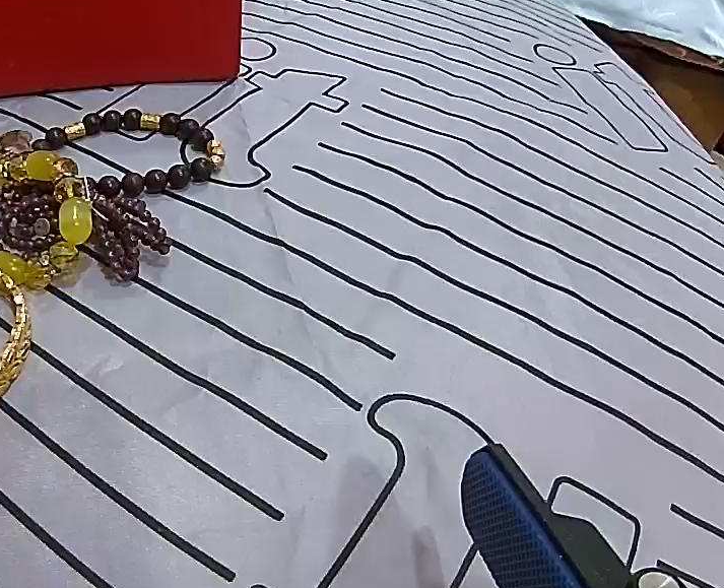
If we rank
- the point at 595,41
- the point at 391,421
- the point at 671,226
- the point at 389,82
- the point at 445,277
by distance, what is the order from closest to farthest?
the point at 391,421
the point at 445,277
the point at 671,226
the point at 389,82
the point at 595,41

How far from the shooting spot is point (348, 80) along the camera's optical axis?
275mm

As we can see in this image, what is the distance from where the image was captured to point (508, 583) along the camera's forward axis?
10.0cm

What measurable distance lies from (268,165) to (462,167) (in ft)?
0.246

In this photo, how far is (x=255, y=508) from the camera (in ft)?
0.442

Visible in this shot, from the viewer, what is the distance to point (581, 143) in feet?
0.876

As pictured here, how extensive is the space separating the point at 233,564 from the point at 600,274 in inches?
6.02

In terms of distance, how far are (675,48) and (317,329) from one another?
0.618 metres

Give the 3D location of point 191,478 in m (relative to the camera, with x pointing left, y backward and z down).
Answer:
(0.038, -0.137, 0.043)

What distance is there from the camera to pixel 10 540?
116mm

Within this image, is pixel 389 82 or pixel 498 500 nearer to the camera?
pixel 498 500

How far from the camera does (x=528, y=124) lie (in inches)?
10.61

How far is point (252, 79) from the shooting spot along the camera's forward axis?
0.869 ft

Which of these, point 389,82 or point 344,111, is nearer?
point 344,111

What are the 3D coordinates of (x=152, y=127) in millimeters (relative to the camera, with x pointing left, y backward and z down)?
(78, -226, -64)

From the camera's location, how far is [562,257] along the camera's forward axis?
0.212 metres

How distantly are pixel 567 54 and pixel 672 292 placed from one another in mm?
190

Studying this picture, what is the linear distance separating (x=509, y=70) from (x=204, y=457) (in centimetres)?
25.4

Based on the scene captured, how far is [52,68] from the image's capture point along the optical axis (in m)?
0.229

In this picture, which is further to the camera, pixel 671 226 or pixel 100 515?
pixel 671 226

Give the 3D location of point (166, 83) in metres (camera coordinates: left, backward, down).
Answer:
(0.081, -0.251, -0.091)

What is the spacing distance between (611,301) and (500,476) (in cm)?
11.5

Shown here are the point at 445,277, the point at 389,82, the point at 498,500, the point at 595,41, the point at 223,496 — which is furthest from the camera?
the point at 595,41
